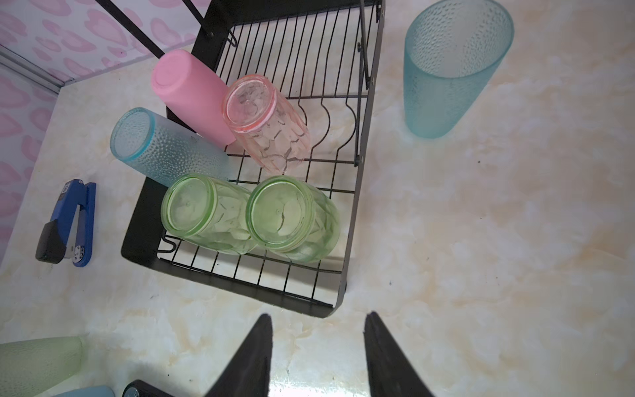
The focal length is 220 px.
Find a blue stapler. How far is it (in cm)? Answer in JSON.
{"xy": [66, 220], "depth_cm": 38.7}
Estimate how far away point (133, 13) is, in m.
0.45
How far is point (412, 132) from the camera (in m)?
0.29
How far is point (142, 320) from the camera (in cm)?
33.7
